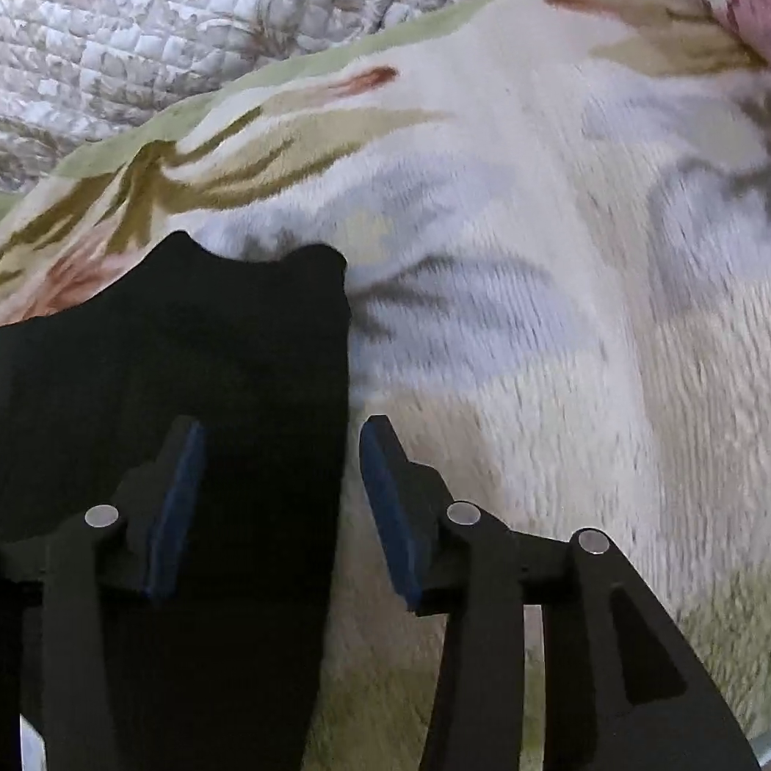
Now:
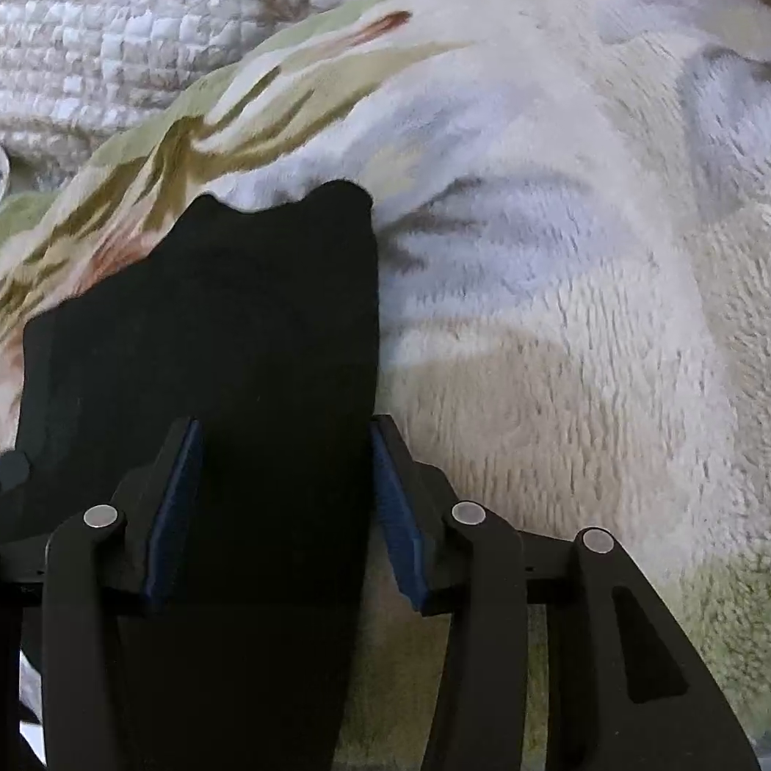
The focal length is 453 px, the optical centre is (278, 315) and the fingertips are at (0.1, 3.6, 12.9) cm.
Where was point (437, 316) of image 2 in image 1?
[402, 386]
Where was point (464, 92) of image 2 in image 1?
[443, 166]
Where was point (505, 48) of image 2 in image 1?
[487, 126]
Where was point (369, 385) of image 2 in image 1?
[337, 443]
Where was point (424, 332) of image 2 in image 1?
[389, 399]
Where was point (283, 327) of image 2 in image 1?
[254, 379]
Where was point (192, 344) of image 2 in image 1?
[161, 382]
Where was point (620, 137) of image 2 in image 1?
[587, 233]
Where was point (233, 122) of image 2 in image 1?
[207, 156]
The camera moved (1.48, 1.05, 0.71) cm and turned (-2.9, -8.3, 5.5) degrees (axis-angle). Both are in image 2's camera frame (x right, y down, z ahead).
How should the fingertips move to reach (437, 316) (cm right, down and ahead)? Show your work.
In image 1: (402, 386)
Lens distortion: small
Without the rotation = (402, 386) rotated by (2.9, 8.3, -5.5) degrees = (480, 350)
Disparity in x = 480 - 437 = 43 px
Pixels from centre = 480 - 278 = 202 px
Depth = (focal length × move right - pixels from centre × move ahead) / disparity = (453 × 1.48 - 202 × 0.71) / 43 = (670.44 - 143.42) / 43 = 527.02 / 43 = 12.3 cm
Right of the camera ≈ 4.5 cm
Down from the camera ≈ 0.0 cm
Offset = (right, down, depth) - fingertips = (4.5, 0.0, 12.3) - (0.1, 3.6, 12.9) = (4.4, -3.6, -0.6) cm
Between the fingers? no
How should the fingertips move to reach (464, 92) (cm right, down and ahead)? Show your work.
In image 1: (443, 166)
Lens distortion: too large to triangulate
Estimated depth ≈ 16.4 cm
Right of the camera ≈ 7.9 cm
Down from the camera ≈ -9.5 cm
Offset = (right, down, depth) - fingertips = (7.9, -9.5, 16.4) - (0.1, 3.6, 12.9) = (7.8, -13.1, 3.5) cm
Between the fingers? no
